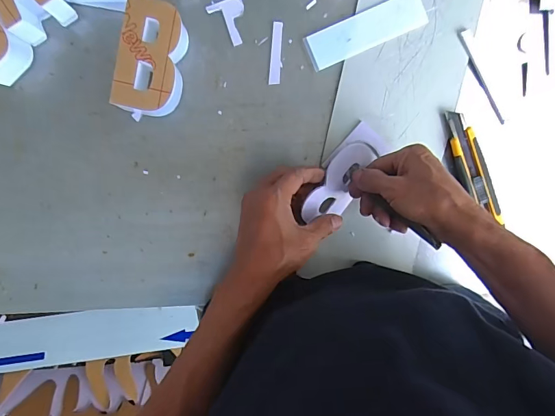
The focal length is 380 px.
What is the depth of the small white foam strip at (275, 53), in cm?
42.7
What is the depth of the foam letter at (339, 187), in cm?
43.3
